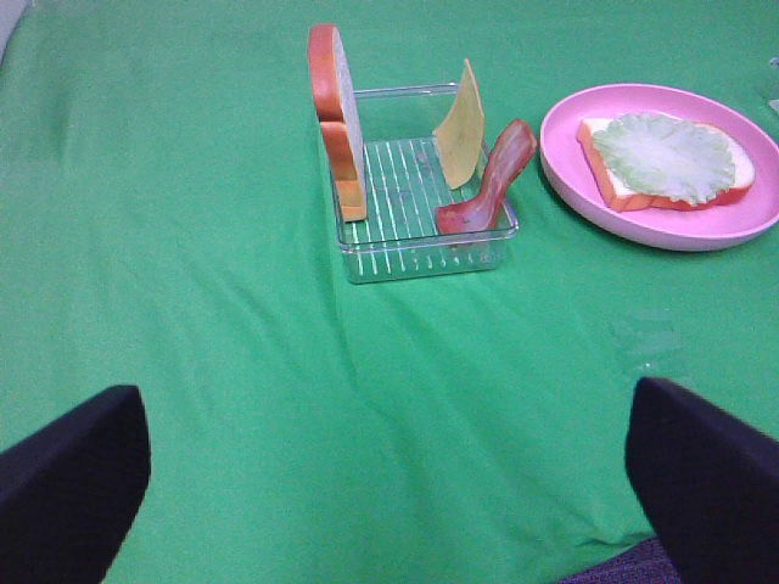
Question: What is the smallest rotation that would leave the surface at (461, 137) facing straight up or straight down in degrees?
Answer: 75 degrees

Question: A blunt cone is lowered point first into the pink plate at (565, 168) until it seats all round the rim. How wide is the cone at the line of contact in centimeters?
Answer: 19.7 centimeters

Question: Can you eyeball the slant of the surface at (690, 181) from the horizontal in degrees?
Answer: 7 degrees

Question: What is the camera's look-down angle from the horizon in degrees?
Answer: 52 degrees

